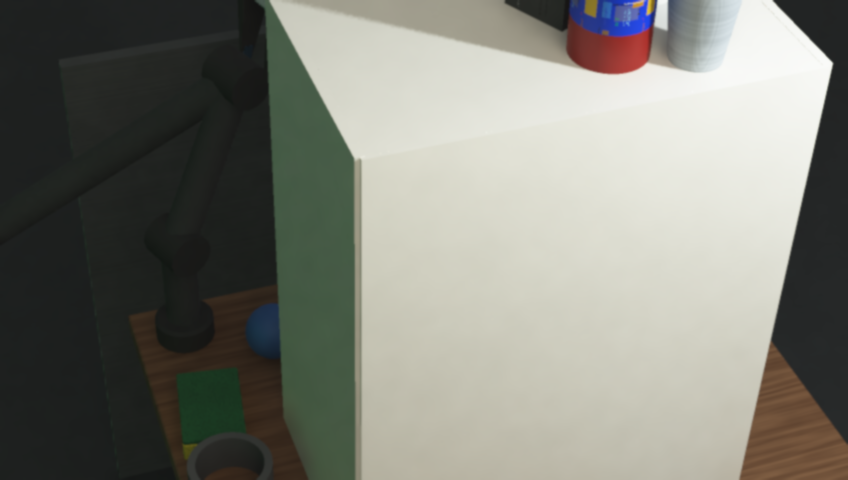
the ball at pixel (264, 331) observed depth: 1.93 metres.
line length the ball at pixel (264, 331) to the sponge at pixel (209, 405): 0.12 metres.
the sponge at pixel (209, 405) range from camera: 1.87 metres.
